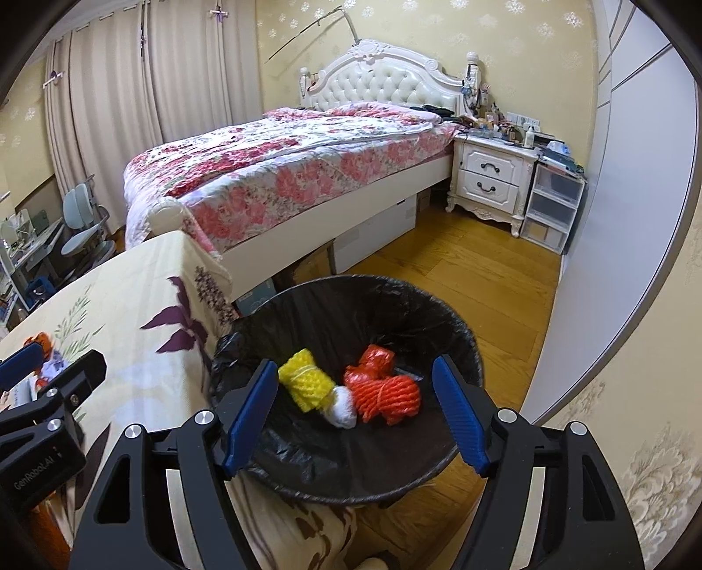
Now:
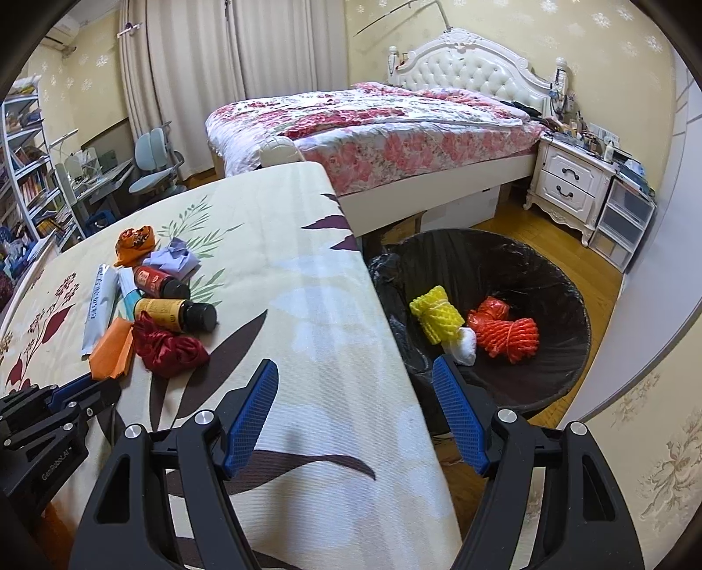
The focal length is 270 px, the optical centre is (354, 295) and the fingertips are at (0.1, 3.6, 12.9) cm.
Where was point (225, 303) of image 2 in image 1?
[87, 416]
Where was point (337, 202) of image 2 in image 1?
[178, 286]
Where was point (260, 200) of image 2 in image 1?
[121, 293]
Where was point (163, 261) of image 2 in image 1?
[49, 375]
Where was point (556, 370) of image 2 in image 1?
[434, 439]
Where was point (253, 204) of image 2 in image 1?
[114, 300]
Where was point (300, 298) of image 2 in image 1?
[130, 412]
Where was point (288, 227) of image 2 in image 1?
[131, 328]
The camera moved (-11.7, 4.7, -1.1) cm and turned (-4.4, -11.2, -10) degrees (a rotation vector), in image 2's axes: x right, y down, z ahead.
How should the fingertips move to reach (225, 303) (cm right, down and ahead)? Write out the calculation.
In image 1: (87, 416)
Lens distortion: too large to triangulate
Estimated depth ≈ 18.4 cm
Right of the camera ≈ -9.5 cm
Down from the camera ≈ 0.6 cm
Offset = (right, down, depth) - fingertips = (-9.5, 0.6, 18.4) - (0.1, 3.6, 12.9) = (-9.6, -3.0, 5.5) cm
If I closed now, would that point be between the fingertips? no
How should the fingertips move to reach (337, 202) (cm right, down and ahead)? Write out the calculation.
In image 1: (178, 286)
Lens distortion: too large to triangulate
Estimated depth ≈ 29.2 cm
Right of the camera ≈ -1.9 cm
Down from the camera ≈ -10.4 cm
Offset = (right, down, depth) - fingertips = (-1.9, -10.4, 29.2) - (0.1, 3.6, 12.9) = (-2.0, -14.0, 16.3) cm
If I closed now, would that point be between the fingertips? no
